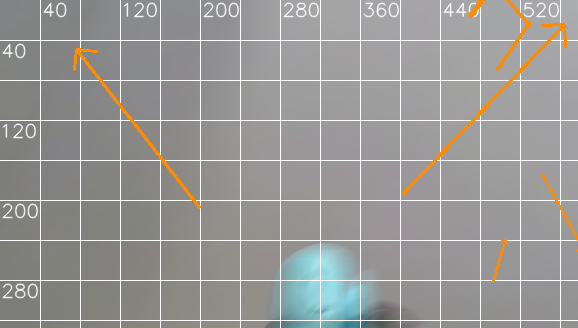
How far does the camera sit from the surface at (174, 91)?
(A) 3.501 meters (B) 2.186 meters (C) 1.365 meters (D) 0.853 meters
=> (D) 0.853 meters
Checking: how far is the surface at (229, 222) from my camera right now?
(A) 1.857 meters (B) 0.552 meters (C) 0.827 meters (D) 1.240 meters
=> (C) 0.827 meters
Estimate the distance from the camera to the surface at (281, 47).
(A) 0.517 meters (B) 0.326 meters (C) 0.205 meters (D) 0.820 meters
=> (D) 0.820 meters
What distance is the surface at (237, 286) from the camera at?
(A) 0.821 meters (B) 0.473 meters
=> (A) 0.821 meters
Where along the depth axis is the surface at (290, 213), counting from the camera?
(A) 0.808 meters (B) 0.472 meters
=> (A) 0.808 meters
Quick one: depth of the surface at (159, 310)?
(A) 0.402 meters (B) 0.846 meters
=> (B) 0.846 meters
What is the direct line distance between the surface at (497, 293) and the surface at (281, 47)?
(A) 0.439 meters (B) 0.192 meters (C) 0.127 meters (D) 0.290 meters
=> (A) 0.439 meters
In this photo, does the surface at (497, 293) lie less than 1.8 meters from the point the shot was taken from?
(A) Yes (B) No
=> (A) Yes
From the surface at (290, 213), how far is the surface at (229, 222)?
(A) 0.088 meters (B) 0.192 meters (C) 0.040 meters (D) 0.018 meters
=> (A) 0.088 meters
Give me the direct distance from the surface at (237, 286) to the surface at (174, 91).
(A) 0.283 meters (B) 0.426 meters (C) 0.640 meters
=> (A) 0.283 meters
